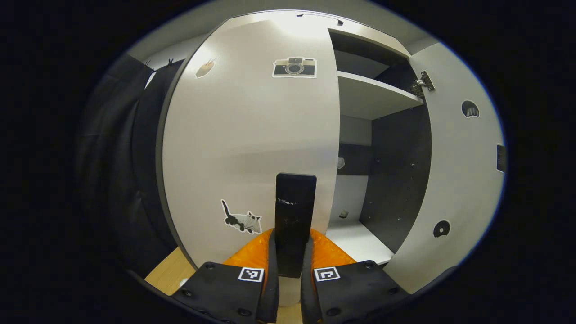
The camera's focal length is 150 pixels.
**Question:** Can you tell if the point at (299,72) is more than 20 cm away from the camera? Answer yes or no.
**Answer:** No.

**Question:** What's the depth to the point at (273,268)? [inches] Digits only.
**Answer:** 2.6

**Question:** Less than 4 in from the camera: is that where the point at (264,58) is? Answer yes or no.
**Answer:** No.

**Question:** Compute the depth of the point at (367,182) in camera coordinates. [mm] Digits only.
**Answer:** 477

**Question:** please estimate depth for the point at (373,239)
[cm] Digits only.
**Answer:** 34.1

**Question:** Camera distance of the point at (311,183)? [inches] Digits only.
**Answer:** 4.1

